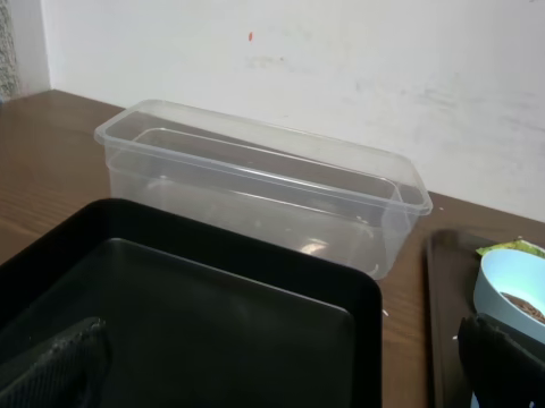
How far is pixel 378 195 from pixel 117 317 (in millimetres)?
316

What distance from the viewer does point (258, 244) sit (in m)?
0.34

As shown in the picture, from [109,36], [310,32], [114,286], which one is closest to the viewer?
[114,286]

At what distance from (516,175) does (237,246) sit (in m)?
0.47

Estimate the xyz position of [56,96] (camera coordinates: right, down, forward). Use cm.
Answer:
(-38.1, -18.9, 66.0)

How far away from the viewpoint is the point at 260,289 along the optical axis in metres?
0.34

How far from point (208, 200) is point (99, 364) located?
257 millimetres

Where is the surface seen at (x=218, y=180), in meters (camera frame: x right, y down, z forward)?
(-0.048, -0.021, 0.331)

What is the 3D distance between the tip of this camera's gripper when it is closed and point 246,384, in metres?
0.19

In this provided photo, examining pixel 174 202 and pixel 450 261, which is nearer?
pixel 174 202

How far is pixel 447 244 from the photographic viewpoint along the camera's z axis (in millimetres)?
465

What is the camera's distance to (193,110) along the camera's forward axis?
1.484 feet

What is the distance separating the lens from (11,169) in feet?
1.47

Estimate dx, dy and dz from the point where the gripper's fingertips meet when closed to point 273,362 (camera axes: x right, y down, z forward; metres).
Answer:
(-0.002, 0.087, 0.185)

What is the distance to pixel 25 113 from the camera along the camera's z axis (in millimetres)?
580

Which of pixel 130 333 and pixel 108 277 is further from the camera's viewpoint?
pixel 108 277

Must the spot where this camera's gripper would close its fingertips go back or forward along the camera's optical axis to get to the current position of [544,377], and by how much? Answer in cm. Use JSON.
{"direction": "back", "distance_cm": 3.1}

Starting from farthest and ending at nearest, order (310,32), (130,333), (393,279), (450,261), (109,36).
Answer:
(109,36) > (310,32) > (450,261) > (393,279) > (130,333)

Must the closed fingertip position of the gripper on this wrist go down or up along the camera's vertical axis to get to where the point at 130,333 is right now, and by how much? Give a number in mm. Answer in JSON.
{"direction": "down", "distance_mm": 64}

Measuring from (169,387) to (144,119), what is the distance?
295 millimetres

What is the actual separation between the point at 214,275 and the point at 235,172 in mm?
99

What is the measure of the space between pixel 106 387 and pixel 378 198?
25.2 centimetres

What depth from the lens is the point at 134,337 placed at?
0.28 metres

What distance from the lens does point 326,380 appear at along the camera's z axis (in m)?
0.27

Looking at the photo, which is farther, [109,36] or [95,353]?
[109,36]

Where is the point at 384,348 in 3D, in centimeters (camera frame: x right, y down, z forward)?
(9.5, 12.3, 30.9)

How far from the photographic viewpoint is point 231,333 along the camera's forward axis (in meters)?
0.29
